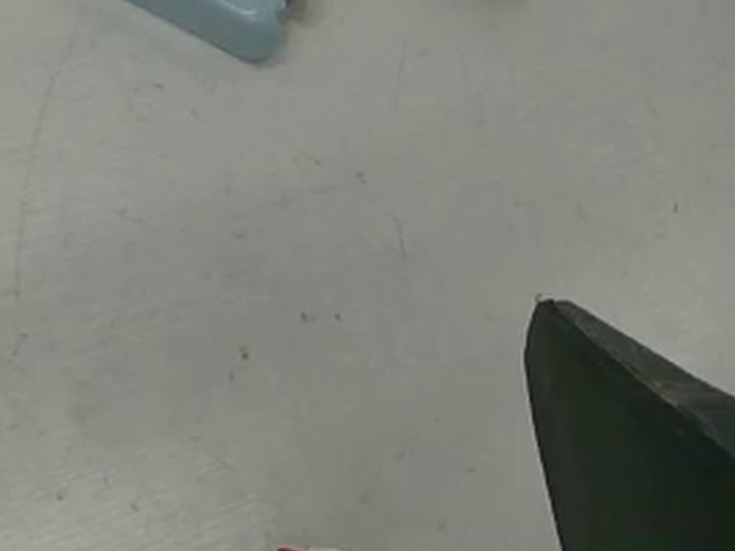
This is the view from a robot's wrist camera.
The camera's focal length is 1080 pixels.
I want to know how far the surface at column 327, row 357 is from the camera. Answer in cm. 35.9 centimeters
I want to know how far the surface at column 239, row 357 is from the camera. Answer in cm. 35.4 centimeters
I want to know how far the surface at column 527, row 174 is from the camera. Answer in cm. 39.6 centimeters
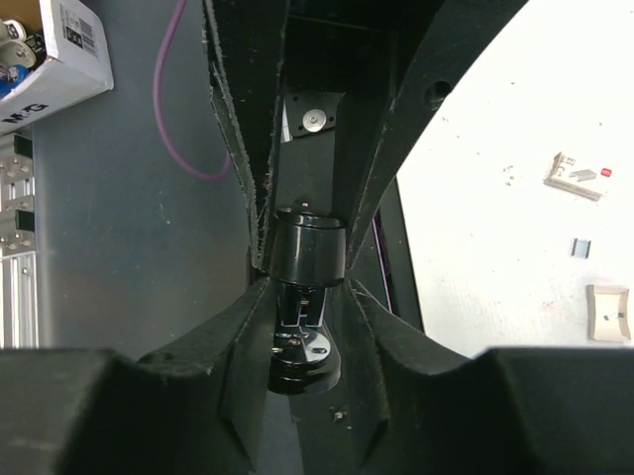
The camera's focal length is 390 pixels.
I want to know how far the surface at column 211, row 142 is from the camera. Answer in cm. 52.4 centimeters
I want to know how far the surface at column 88, row 156 is from the camera. Answer in cm. 57.8 centimeters
I want to know how far the surface at column 135, row 118 is from the camera. Answer in cm. 56.4 centimeters
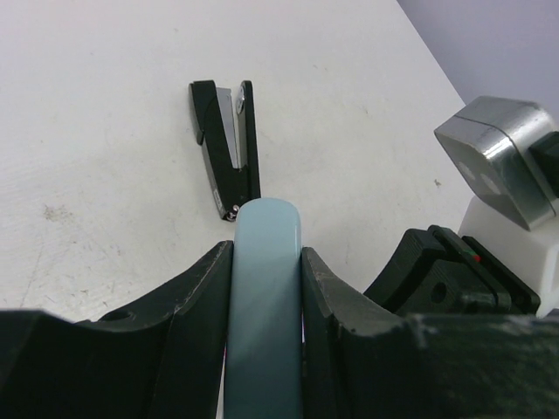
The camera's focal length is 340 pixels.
I want to know how far the surface at column 64, row 173 is from the camera. Answer in cm. 28.1 centimeters
I want to know how far the surface at column 535, row 36 is from the camera. Answer in cm. 50.8 centimeters
I want to know how far the surface at column 117, row 235 is from the camera. Answer in cm. 28.1 centimeters
